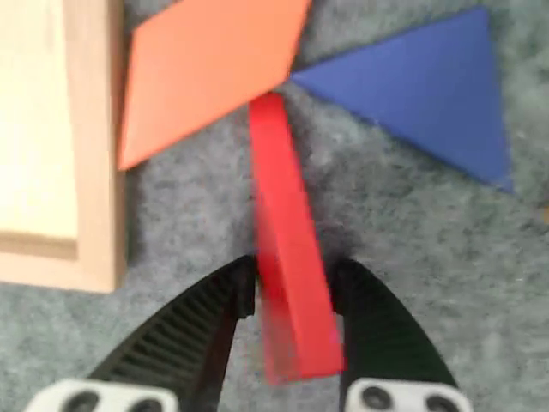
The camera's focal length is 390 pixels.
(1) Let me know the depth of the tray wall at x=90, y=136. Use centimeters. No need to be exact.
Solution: 10
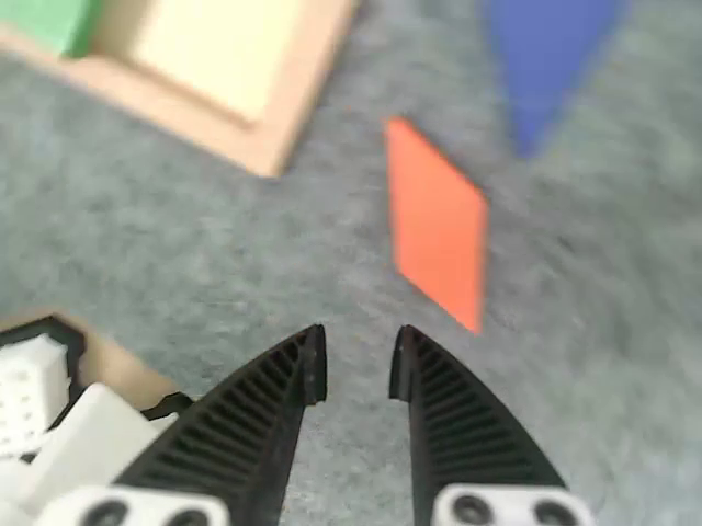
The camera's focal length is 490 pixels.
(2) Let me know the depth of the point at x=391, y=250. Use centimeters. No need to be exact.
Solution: 16
